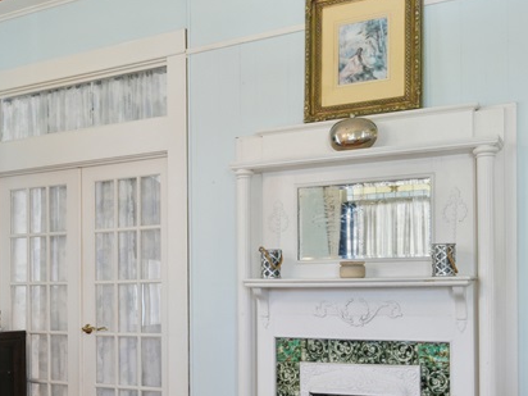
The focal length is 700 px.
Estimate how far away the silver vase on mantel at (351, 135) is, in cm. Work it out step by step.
Endpoints: (329, 135), (378, 131)
Actual span: about 25.7 cm
Span in the image = sqrt((378 - 329)^2 + (135 - 131)^2) = 49 px
Distance = focal length * actual span / span in the image = 700 * 25.7 / 49 = 367.1 cm
